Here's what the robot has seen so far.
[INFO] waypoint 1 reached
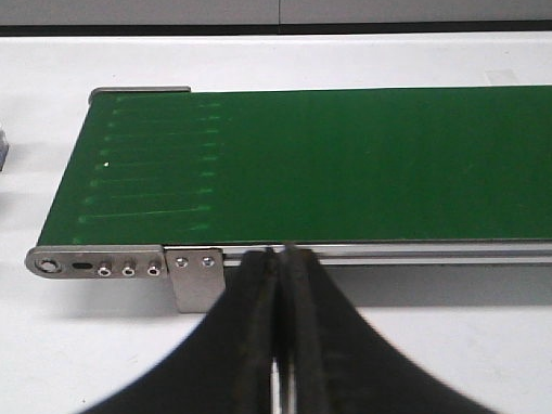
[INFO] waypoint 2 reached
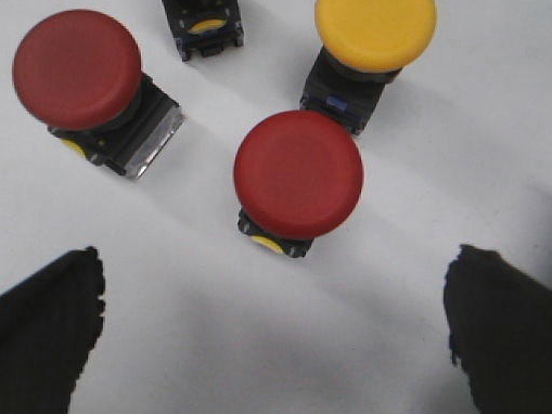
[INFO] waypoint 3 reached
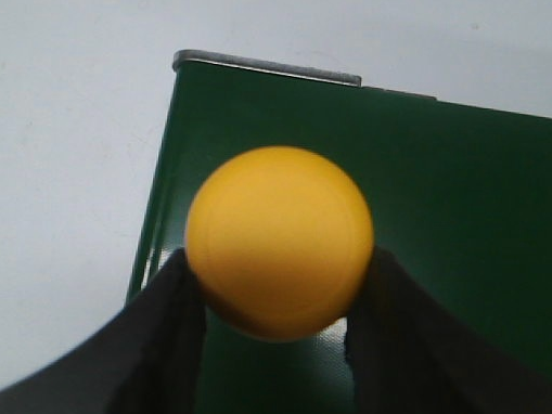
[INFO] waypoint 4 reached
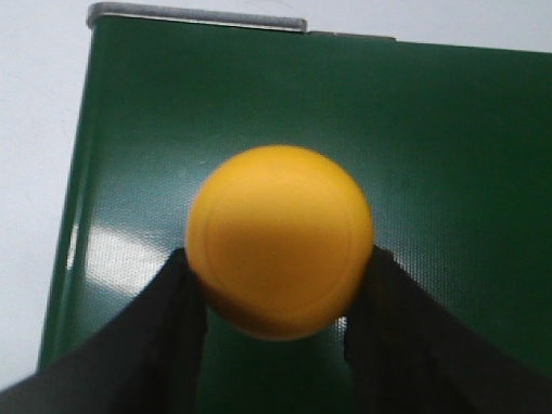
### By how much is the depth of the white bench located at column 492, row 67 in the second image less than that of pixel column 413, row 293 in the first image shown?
5.6 inches

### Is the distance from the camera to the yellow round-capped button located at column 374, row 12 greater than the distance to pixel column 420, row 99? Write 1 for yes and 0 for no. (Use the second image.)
0

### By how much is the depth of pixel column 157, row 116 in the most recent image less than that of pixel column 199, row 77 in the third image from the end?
1.6 inches

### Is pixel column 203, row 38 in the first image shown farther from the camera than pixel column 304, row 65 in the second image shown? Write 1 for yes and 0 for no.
1

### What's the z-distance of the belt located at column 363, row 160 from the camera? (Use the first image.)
14.3 inches

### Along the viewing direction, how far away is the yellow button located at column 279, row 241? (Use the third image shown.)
4.4 inches

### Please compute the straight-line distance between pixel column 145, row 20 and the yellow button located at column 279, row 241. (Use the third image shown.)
9.2 inches

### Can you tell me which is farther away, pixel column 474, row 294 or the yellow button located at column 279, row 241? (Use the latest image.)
pixel column 474, row 294

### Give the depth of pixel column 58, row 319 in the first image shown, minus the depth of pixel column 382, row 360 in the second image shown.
5.8 inches

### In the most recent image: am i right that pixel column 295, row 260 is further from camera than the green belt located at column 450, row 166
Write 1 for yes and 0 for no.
0

